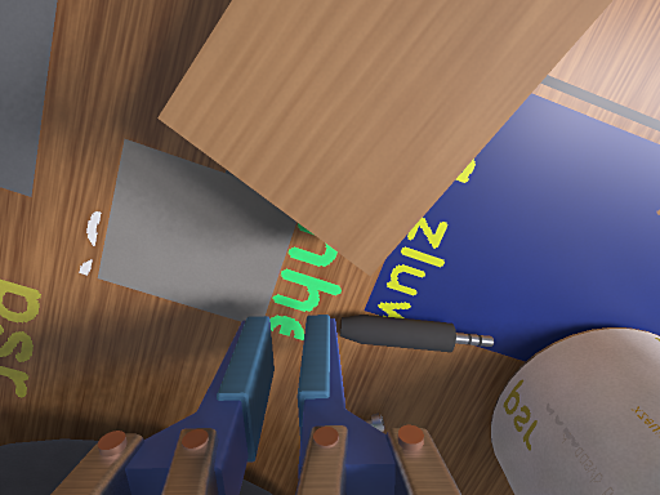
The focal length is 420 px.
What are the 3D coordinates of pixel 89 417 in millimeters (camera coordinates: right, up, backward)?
(-87, -62, -152)

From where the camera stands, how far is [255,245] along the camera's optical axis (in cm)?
13.2

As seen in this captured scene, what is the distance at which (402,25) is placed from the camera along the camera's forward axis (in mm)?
82

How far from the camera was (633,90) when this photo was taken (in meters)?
0.119

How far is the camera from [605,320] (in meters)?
0.142

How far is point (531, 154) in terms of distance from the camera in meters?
0.124

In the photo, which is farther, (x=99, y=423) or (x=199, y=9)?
(x=99, y=423)

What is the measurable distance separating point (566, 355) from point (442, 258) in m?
0.049

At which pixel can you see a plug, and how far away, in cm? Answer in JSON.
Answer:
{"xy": [406, 333], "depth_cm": 13.3}

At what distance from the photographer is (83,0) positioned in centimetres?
11.0

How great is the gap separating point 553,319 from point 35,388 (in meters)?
0.182

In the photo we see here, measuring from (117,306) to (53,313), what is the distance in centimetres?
2.2

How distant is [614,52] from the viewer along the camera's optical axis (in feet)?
0.380

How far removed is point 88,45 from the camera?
0.373ft

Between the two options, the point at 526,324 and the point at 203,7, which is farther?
the point at 526,324

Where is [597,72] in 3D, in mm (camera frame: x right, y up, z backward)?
(75, 49, -117)

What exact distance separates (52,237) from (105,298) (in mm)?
24
